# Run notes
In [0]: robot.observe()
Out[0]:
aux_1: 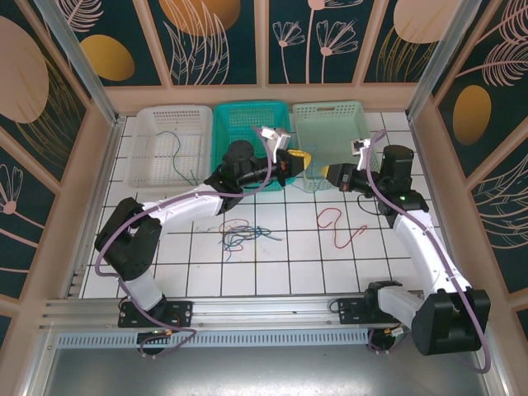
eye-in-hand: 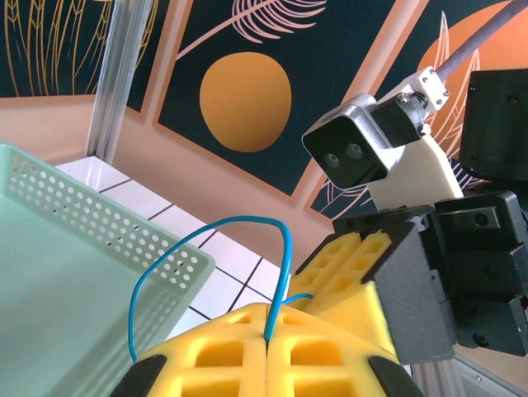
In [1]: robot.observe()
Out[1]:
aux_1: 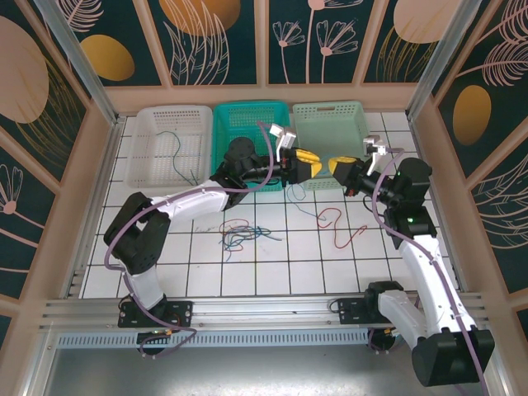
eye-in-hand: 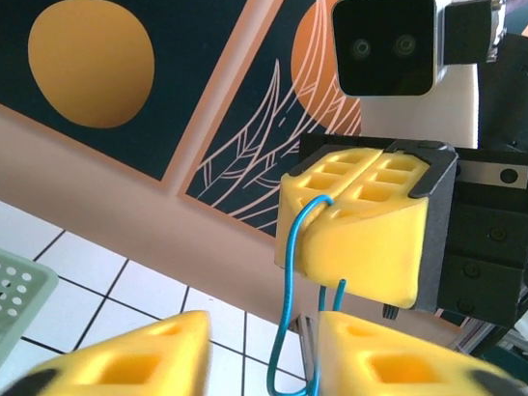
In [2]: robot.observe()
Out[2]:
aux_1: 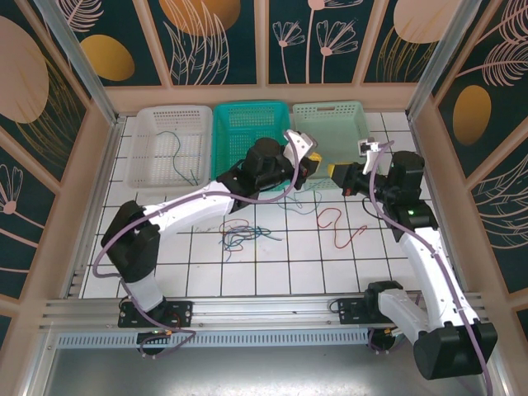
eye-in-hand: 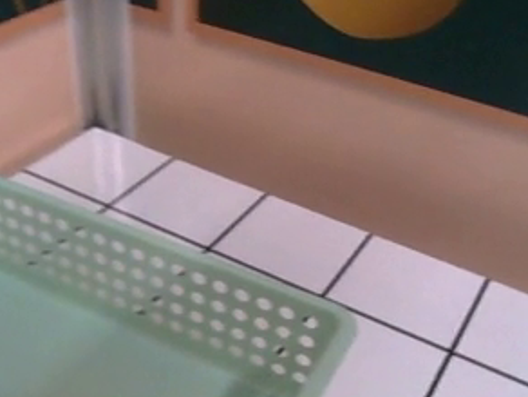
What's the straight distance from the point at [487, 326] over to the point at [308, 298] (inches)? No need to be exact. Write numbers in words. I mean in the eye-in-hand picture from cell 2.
seven inches
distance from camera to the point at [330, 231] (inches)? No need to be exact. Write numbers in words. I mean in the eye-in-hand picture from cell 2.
twenty-three inches
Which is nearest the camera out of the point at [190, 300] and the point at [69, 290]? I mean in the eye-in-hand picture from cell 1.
the point at [69, 290]
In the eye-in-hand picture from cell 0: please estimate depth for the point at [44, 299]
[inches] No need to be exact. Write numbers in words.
fourteen inches
